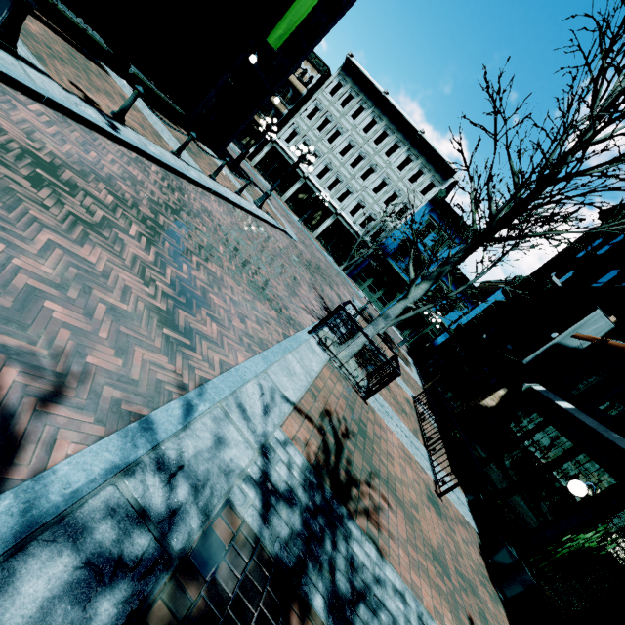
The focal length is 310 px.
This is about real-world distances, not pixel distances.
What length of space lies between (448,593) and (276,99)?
19076mm

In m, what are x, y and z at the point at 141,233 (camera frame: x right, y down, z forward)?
(-2.53, -1.16, 4.61)

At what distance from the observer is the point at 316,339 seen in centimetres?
746

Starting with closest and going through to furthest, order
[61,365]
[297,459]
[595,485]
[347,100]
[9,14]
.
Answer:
[61,365]
[297,459]
[9,14]
[595,485]
[347,100]

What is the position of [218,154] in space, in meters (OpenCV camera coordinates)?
(-5.11, -8.56, 16.95)

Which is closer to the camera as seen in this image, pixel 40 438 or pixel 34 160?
pixel 40 438

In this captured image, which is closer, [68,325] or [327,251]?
[68,325]

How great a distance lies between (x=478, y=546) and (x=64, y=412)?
7.85 m

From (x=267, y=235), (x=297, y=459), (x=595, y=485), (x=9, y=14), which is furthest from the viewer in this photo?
(x=267, y=235)

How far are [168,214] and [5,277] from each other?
12.7 feet

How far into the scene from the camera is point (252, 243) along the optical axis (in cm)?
964

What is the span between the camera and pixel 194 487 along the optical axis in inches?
91.0

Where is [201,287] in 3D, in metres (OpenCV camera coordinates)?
(-1.75, -0.39, 4.95)

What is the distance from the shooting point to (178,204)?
6758 mm

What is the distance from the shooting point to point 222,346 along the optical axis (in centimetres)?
423

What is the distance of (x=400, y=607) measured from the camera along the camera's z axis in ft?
10.5

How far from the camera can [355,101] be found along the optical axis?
2981cm

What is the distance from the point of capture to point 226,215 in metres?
9.48

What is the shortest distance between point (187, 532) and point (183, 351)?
1893mm

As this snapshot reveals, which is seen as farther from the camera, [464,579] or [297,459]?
[464,579]

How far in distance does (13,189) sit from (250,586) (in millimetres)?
4202

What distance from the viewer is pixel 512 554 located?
21.4ft

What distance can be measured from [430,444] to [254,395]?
6.61m
